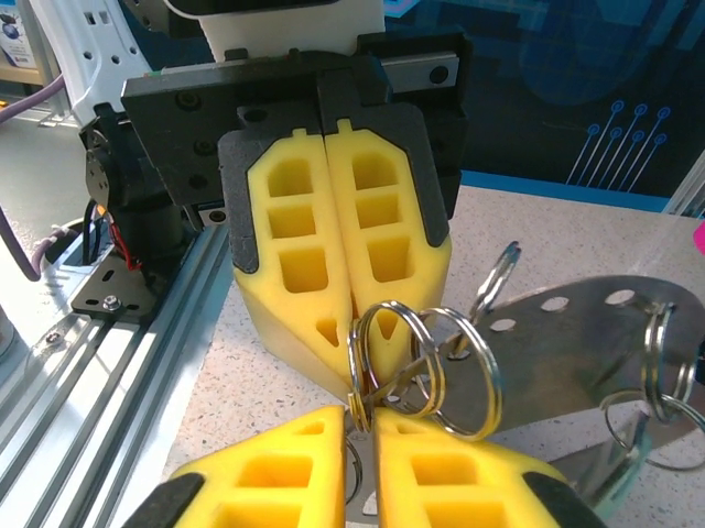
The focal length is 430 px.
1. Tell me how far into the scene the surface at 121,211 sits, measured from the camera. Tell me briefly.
The z-distance from the camera to the surface at 121,211 is 0.370 metres.
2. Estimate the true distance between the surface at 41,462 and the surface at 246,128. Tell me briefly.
The distance separating the surface at 41,462 and the surface at 246,128 is roughly 0.293 metres.
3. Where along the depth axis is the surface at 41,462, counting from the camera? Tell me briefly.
From the viewpoint of this photo, the surface at 41,462 is 0.278 metres away.
